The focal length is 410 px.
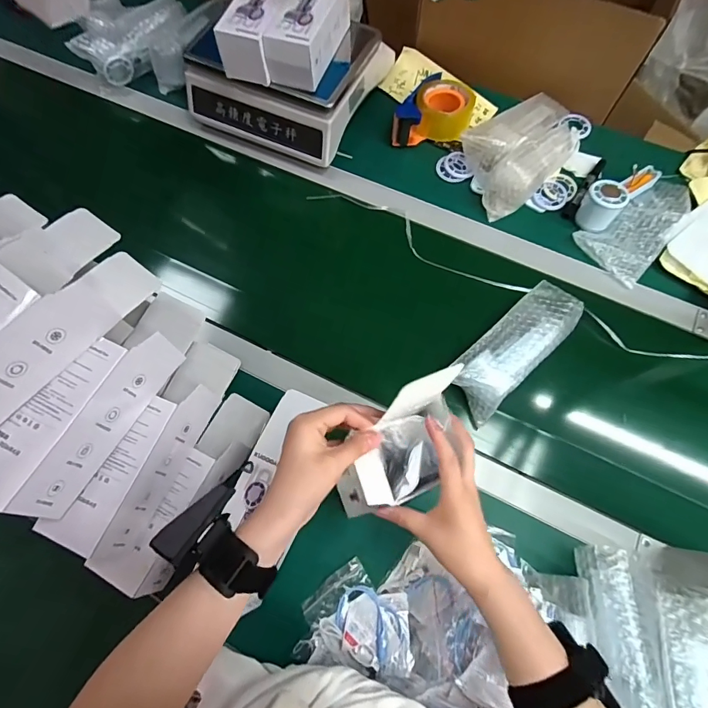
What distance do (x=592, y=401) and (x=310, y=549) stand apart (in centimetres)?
66.5

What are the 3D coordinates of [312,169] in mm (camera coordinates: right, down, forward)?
(-73, -325, 715)

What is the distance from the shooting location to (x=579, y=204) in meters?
0.67

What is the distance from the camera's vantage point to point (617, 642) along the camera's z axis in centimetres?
42.7

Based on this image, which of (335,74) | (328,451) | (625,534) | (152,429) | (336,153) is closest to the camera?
(328,451)

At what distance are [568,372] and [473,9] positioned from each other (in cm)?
70.4

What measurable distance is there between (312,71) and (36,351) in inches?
20.63

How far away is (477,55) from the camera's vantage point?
2.462ft

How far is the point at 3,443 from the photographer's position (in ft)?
1.18

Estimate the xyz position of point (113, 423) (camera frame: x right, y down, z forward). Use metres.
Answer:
(-0.241, 0.069, 0.411)

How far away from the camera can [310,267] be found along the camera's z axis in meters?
0.78

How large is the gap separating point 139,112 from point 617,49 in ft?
2.83

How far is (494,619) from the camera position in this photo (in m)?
0.34

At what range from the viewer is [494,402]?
54.3 centimetres

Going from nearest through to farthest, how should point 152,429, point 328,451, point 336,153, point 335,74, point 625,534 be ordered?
point 328,451 < point 152,429 < point 625,534 < point 335,74 < point 336,153

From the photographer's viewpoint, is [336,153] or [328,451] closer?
[328,451]

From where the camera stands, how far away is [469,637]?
1.488 feet

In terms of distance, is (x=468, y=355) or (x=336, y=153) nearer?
(x=468, y=355)

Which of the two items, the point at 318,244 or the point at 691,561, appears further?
the point at 318,244

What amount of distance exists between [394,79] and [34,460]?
2.723 ft

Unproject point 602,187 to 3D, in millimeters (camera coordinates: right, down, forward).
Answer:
(377, -254, 624)

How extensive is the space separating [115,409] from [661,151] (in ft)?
4.00

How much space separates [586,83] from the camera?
705mm
